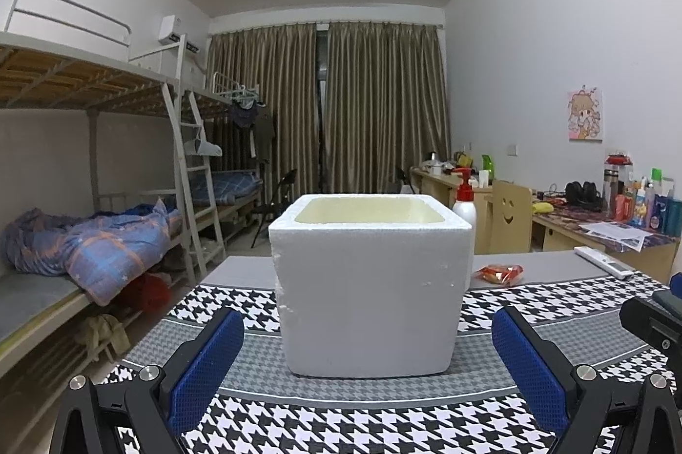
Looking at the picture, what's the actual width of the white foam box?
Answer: In reality, the white foam box is 17.0cm wide.
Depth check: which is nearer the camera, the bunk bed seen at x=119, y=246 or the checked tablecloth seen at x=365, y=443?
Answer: Between the bunk bed and the checked tablecloth, the one that comes first in depth is the checked tablecloth.
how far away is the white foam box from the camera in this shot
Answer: From the lens, the white foam box is about 25.0cm away.
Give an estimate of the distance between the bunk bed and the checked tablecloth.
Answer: Going straight from the bunk bed to the checked tablecloth covers 136.8cm.
